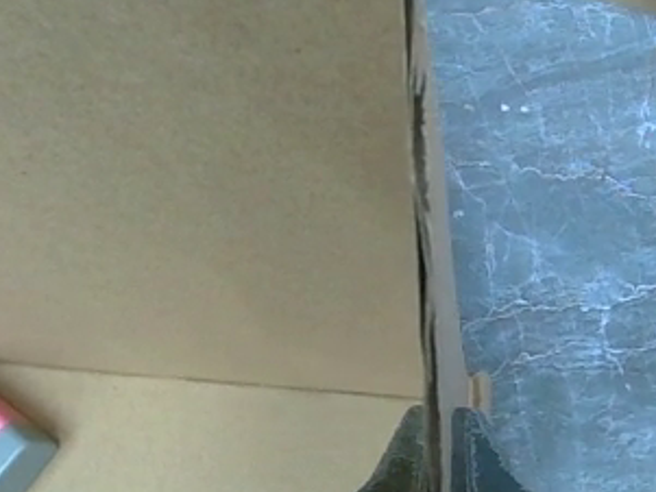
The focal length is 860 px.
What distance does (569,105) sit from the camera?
31.2 centimetres

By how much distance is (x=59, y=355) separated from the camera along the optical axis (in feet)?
0.95

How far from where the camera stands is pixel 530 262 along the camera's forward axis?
29.6cm

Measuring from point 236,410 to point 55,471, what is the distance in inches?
2.56

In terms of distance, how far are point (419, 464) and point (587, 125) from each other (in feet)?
0.74

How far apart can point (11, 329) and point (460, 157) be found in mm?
159

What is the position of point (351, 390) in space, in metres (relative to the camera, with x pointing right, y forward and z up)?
(0.008, 0.284, -0.048)

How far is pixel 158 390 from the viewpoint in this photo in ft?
0.99

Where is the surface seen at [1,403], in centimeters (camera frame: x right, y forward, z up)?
(-10.9, 30.3, -5.4)

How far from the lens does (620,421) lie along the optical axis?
0.898ft

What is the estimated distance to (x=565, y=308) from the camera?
0.948ft

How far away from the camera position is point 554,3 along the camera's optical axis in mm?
325

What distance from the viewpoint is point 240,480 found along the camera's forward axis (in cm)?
28.9

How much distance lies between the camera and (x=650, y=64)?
12.24 inches

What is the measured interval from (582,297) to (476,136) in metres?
0.07

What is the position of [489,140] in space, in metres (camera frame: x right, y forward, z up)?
(0.060, 0.313, 0.039)

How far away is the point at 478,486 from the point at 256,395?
20.1 centimetres

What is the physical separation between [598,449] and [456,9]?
0.17m
